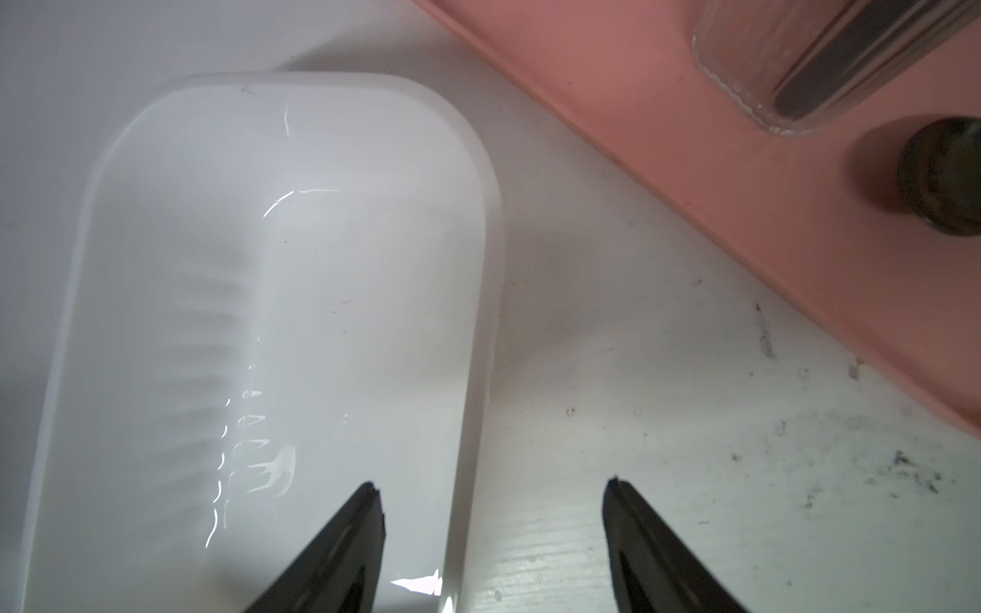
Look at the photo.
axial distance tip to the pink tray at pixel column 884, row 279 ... 6.1 cm.
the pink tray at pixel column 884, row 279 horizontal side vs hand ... Right.
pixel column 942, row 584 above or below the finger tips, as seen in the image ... Below.
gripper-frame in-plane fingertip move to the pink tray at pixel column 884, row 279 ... Right 15.1 cm, up 3.6 cm.
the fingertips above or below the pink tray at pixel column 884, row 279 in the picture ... Below.
